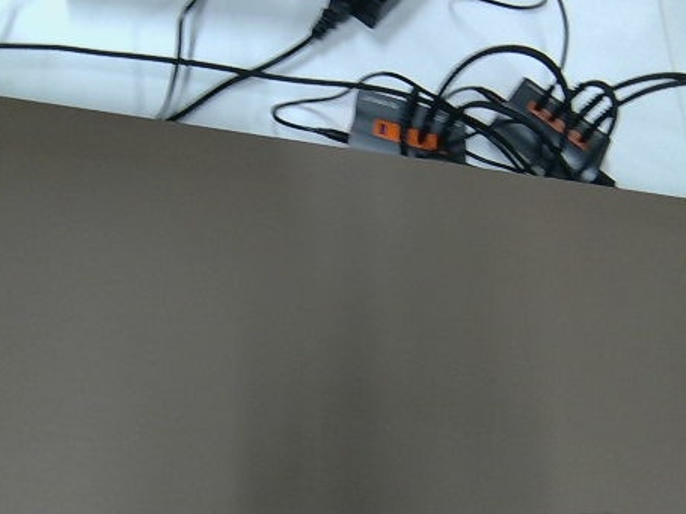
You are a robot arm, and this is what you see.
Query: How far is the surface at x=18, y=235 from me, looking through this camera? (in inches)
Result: 14.9 in
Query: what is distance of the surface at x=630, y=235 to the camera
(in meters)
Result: 0.488 m
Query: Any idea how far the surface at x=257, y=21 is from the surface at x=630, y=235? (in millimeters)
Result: 325 mm
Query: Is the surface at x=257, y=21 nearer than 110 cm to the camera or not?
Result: Yes
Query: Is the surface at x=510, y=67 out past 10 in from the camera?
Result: Yes
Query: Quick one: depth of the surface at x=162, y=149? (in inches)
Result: 16.6 in
